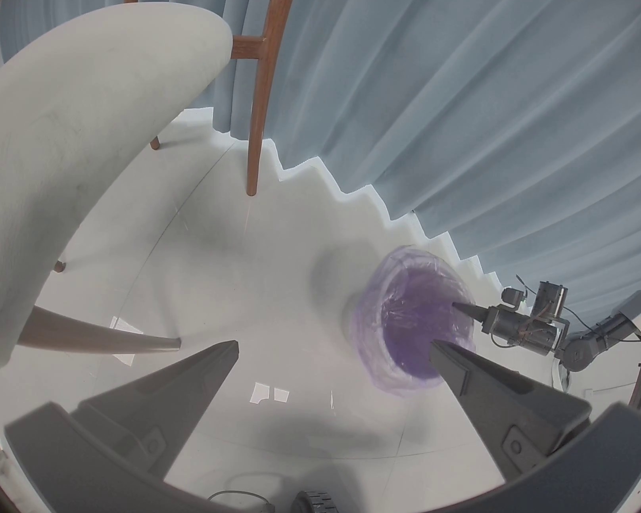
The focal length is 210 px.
**If I drew a straight line from the surface at (308, 200) to the surface at (234, 137), how long would it be? Round it. Use a full sentence.**
The direct distance between the surface at (308, 200) and the surface at (234, 137) works out to 33 cm.

**Seen from the camera, which is farther off, the surface at (426, 244) or the surface at (308, 200)? Use a full sentence.**
Seen from the camera, of the surface at (426, 244) and the surface at (308, 200) the further one is the surface at (426, 244).

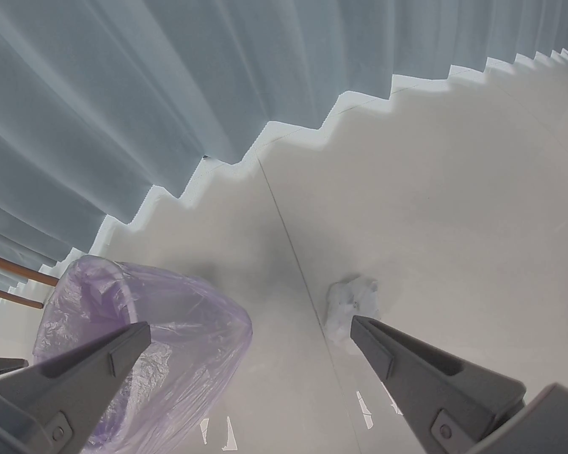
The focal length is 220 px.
**If I drew a straight line from the surface at (122, 49) to the surface at (437, 275), how long would it be? Round it. Use a full sentence.**
The direct distance between the surface at (122, 49) and the surface at (437, 275) works out to 67 cm.

**Seen from the camera, which is farther off, the surface at (226, 247) or the surface at (347, 359)? Use a full sentence.**
Seen from the camera, of the surface at (226, 247) and the surface at (347, 359) the further one is the surface at (226, 247).

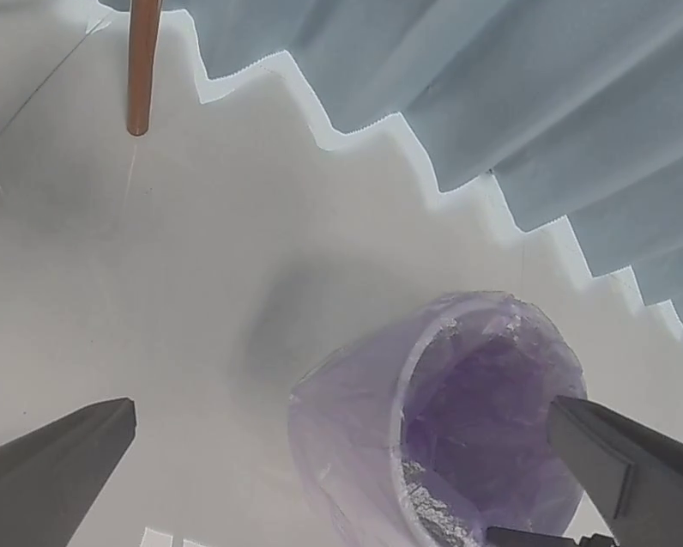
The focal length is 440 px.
**If I drew a straight line from the surface at (232, 45) to the surface at (268, 140), how long would it be? Round it. Use a full sentence.**
The direct distance between the surface at (232, 45) and the surface at (268, 140) works out to 14 cm.

**Seen from the camera, which is farther off, the surface at (56, 185) or the surface at (403, 370)? Use a full sentence.**
Seen from the camera, of the surface at (56, 185) and the surface at (403, 370) the further one is the surface at (56, 185).

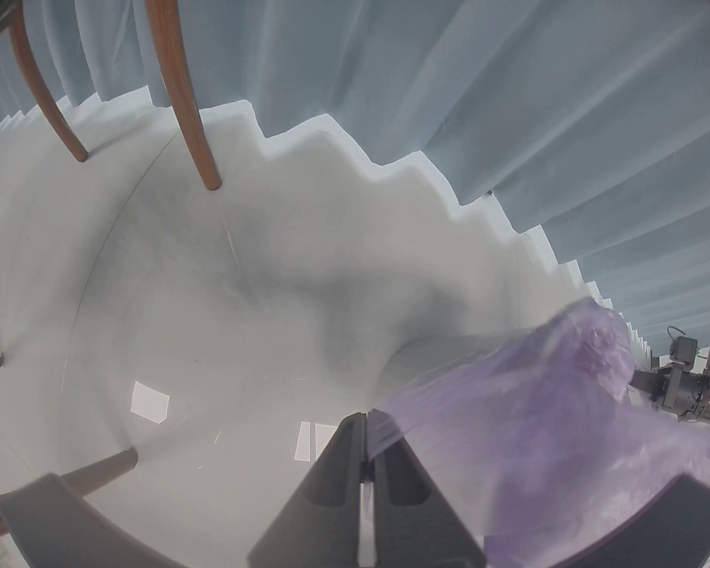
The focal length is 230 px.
**If I drew a straight line from the surface at (372, 284) to the surface at (157, 309), how long would it be? Round it. Use a full sentence.**
The direct distance between the surface at (372, 284) and the surface at (157, 309) works out to 31 cm.

**Seen from the camera, which is farther off, the surface at (458, 158) or the surface at (499, 149)? Use a full sentence.**
Seen from the camera, of the surface at (458, 158) and the surface at (499, 149) the further one is the surface at (458, 158).

